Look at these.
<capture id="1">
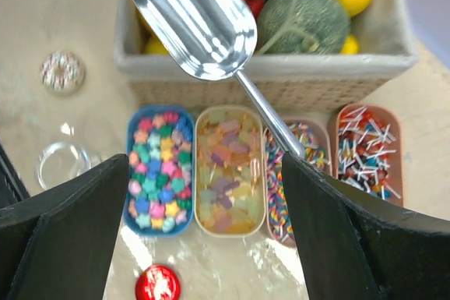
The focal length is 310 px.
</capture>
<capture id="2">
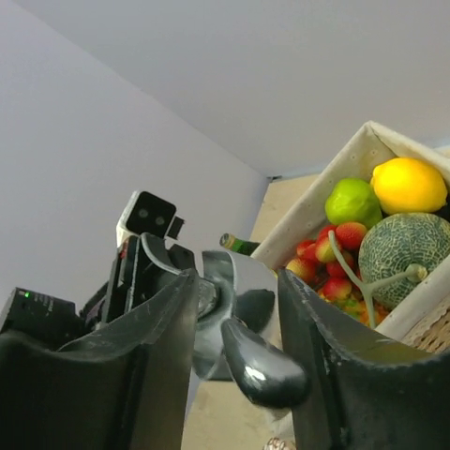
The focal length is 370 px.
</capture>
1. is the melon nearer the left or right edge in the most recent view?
right
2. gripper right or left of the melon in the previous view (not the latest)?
left
